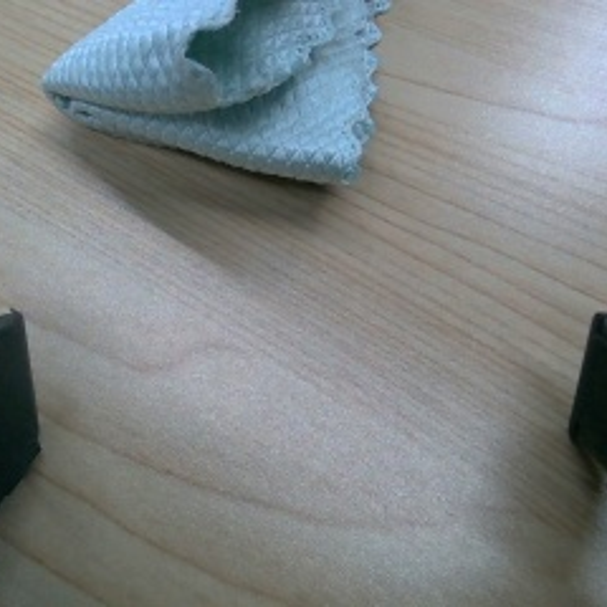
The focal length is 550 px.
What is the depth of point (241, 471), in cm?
8.9
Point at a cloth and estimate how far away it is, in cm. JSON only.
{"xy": [228, 77], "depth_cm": 9.0}
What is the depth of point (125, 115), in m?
0.10
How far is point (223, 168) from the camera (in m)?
0.12
